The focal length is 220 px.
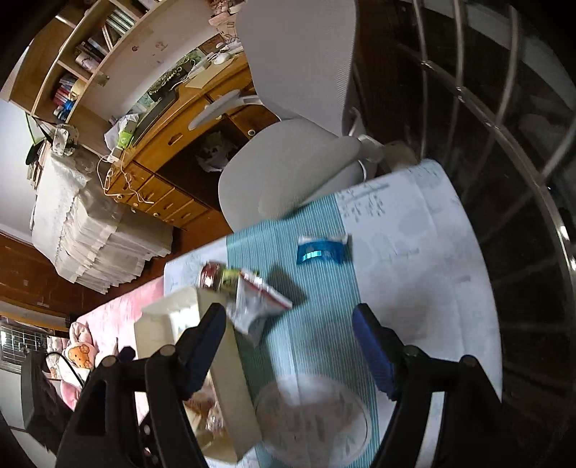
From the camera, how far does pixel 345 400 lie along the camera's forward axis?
0.848 feet

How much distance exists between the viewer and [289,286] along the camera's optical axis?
348mm

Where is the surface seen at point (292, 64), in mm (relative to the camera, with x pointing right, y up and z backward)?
(7, 451, -408)

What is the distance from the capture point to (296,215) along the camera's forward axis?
0.38 metres

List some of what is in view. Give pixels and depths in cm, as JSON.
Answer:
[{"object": "green packet", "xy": [230, 279], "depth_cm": 38.0}, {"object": "round white tub", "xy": [313, 418], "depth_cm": 26.6}, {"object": "blue packet", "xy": [322, 250], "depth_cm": 31.7}]

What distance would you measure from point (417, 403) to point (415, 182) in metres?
0.34

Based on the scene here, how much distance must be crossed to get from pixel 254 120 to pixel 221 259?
0.70 meters

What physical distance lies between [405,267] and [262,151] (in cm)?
64.9

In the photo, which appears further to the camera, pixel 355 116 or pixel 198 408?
pixel 355 116

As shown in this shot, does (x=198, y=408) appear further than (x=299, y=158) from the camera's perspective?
No

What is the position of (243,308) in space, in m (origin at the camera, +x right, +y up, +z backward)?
(-0.066, -0.088, -0.307)

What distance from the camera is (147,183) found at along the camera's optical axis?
3.176ft

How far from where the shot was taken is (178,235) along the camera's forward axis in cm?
153.2

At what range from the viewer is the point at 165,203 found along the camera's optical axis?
3.827ft

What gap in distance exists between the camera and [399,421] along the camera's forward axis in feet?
0.14

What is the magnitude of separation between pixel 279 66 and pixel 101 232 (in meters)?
1.38

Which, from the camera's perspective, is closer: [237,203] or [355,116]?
[355,116]

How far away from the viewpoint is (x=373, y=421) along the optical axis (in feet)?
0.76
